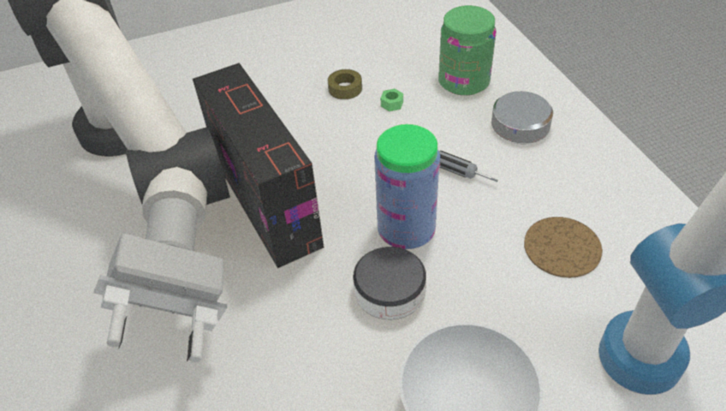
hey which is further back, the jar @ [407, 185] or the screwdriver @ [460, 166]
Answer in a sentence.
Answer:
Between the jar @ [407, 185] and the screwdriver @ [460, 166], the one lying at greater depth is the screwdriver.
How far from the camera would you say the spot at pixel [106, 3] is? Answer in a sentence.
Answer:
In camera coordinates, the spot at pixel [106, 3] has a depth of 0.781 metres.
Could you estimate how far the spot at pixel [169, 90] is from the camera? Answer in a sentence.
Answer:
The spot at pixel [169, 90] lies at roughly 1.061 metres from the camera.
Give me the depth of the spot at pixel [169, 223]. Answer in a sentence.
Answer:
From where the picture was taken, the spot at pixel [169, 223] is about 0.709 metres away.
Assess if the spot at pixel [508, 121] is at a larger distance from the camera than the spot at pixel [218, 168].
Answer:
yes
